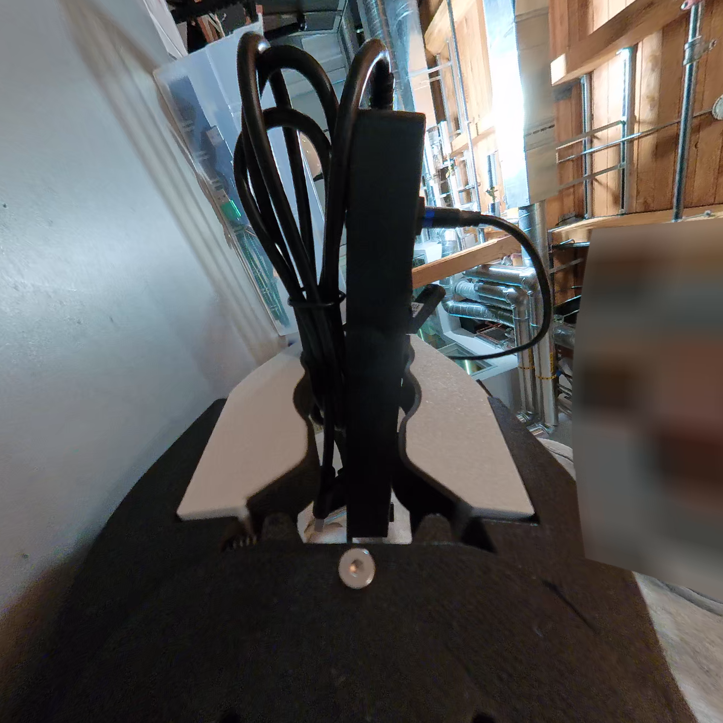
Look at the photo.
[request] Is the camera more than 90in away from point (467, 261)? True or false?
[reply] true
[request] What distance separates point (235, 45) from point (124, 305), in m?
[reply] It's about 0.280m.
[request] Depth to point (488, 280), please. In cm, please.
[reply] It's 314.5cm away.
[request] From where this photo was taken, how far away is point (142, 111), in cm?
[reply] Point (142, 111) sits about 20.4cm away.
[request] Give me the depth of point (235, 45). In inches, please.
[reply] Looks like 9.9in.
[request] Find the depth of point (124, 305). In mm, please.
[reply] It's 112mm away.
